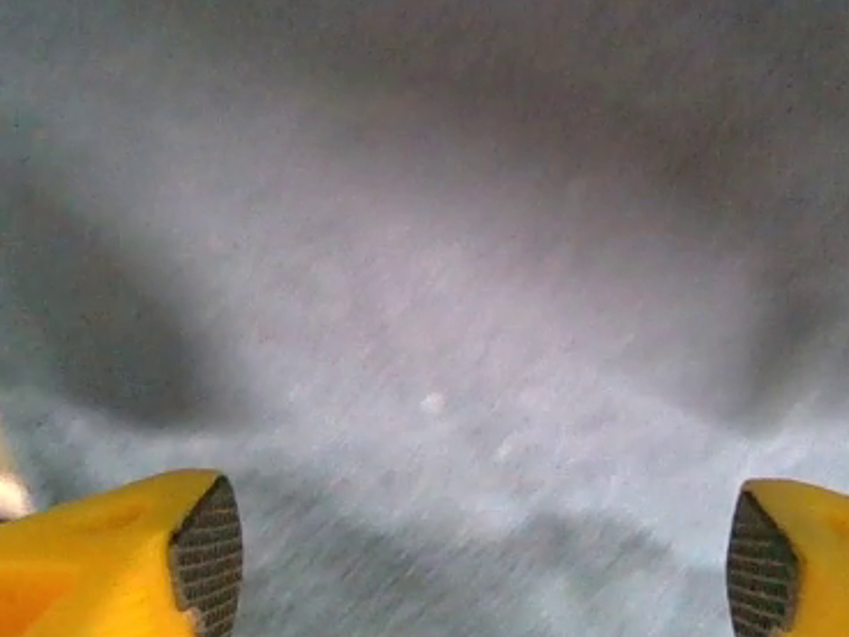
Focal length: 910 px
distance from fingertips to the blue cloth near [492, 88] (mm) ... 47
